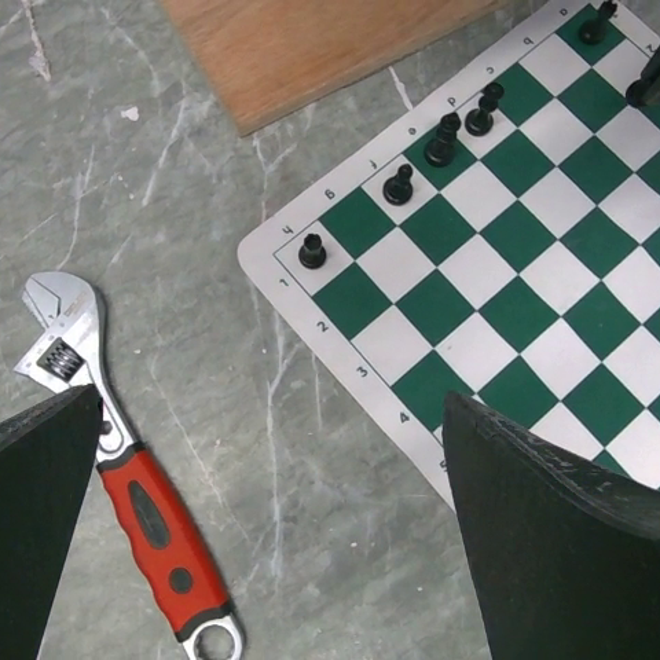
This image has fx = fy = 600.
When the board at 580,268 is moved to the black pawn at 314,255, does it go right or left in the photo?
left
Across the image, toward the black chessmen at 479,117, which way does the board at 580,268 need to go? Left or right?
left
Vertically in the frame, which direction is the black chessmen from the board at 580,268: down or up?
up
